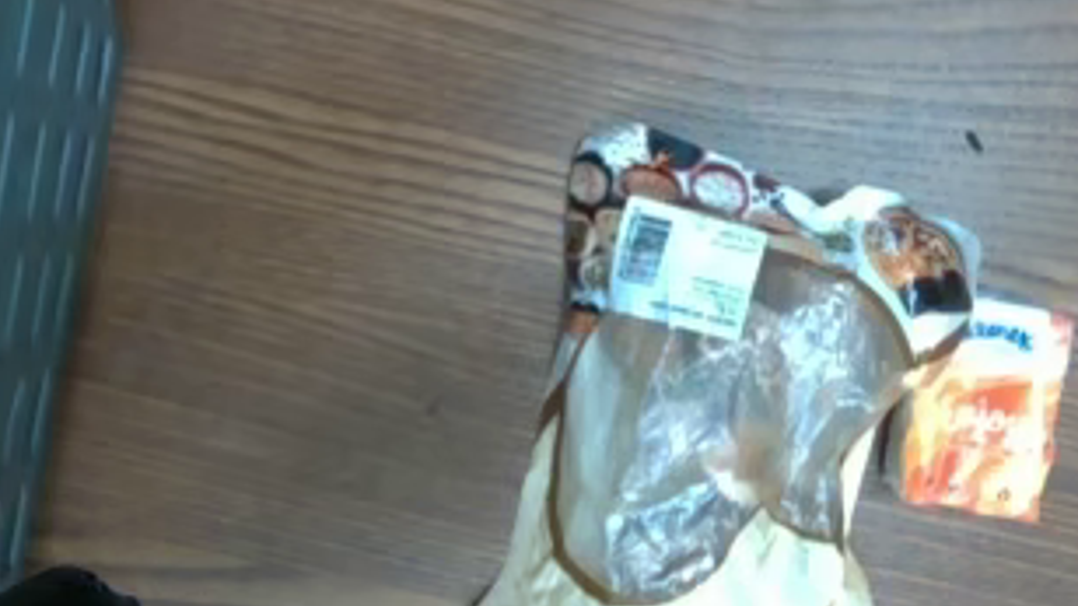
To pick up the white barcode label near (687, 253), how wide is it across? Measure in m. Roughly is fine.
About 0.05 meters, judging by the image.

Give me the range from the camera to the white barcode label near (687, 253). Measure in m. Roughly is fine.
Around 0.38 meters.

